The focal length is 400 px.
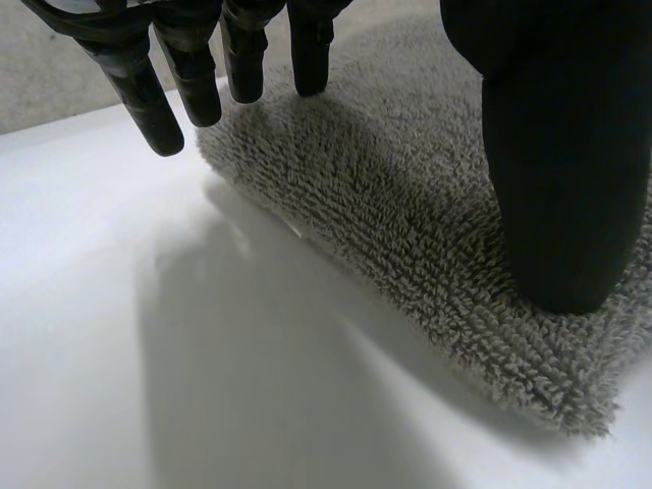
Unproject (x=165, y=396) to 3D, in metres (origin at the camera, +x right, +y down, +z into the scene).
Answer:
(-0.092, 0.085, 0.227)

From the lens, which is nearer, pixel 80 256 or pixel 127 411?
pixel 127 411

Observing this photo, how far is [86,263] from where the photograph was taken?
0.999ft

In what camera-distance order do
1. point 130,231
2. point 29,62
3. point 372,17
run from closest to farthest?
1. point 130,231
2. point 29,62
3. point 372,17

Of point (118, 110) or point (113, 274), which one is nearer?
point (113, 274)

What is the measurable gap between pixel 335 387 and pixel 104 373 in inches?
5.51

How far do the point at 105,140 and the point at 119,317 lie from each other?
1.051 ft

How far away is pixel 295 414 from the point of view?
21.6 cm

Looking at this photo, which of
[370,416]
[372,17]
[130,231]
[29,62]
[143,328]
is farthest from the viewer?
[372,17]

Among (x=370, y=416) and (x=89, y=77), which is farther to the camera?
(x=89, y=77)

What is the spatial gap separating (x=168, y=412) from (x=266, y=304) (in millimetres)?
87

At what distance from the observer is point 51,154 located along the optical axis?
0.48 metres

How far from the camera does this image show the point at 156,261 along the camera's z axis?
0.30 m

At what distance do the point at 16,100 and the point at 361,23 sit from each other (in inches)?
21.48

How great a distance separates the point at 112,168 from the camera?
42.6 centimetres

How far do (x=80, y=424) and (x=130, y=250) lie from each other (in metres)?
0.14

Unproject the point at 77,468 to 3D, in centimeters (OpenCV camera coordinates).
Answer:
(-12.7, 11.3, 20.3)

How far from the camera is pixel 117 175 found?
411 millimetres

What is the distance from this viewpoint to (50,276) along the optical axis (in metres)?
0.30

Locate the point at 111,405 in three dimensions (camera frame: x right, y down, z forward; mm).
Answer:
(-122, 90, 225)

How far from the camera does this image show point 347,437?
8.05 inches

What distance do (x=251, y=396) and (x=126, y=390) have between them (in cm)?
7.4

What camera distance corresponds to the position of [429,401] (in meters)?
0.21
